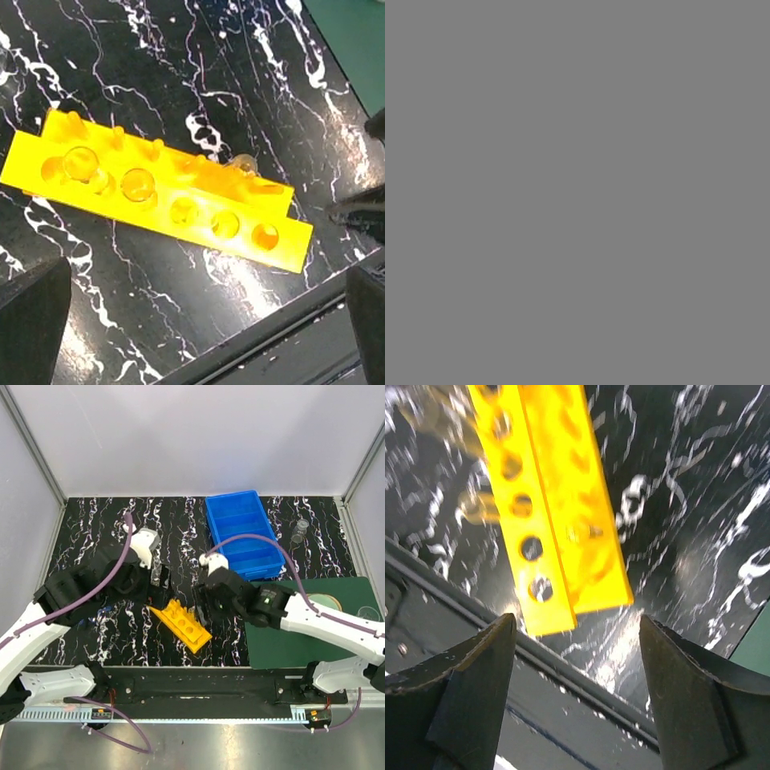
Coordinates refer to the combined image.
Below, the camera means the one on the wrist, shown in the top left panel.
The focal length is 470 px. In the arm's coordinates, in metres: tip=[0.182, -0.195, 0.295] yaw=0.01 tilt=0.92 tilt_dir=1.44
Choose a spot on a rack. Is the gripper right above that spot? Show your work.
Rack: pixel (156, 189)
Going straight down, the gripper lands at: (156, 245)
Error right in the picture ≈ -0.006 m
Error up in the picture ≈ 0.043 m
Picture right, in the arm's axes = (cos(yaw), sin(yaw)) = (cos(0.01), sin(0.01)) = (1.000, 0.010)
Picture up, in the arm's axes = (-sin(yaw), cos(yaw)) = (-0.010, 1.000)
Move = error right × picture right + error up × picture up = -0.006 × (1.000, 0.010) + 0.043 × (-0.010, 1.000) = (-0.006, 0.043) m
Goal = tip + move = (0.182, -0.195) + (-0.006, 0.043) = (0.176, -0.152) m
Length of the move = √((-0.006)² + 0.043²) = 0.043 m
Lined up (within 0.02 m)? 0.043 ≥ 0.02, so no
